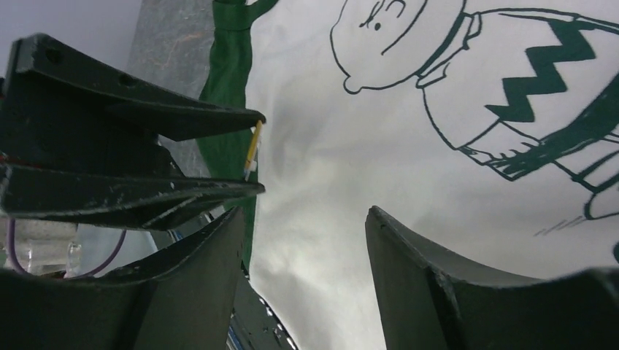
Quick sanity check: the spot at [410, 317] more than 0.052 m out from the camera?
yes
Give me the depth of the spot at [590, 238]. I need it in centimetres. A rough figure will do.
~13 cm
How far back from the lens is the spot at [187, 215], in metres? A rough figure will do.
~0.21 m
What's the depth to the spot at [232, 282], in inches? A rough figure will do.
~5 in
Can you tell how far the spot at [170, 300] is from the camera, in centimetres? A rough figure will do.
~7 cm
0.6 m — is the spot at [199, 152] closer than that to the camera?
yes
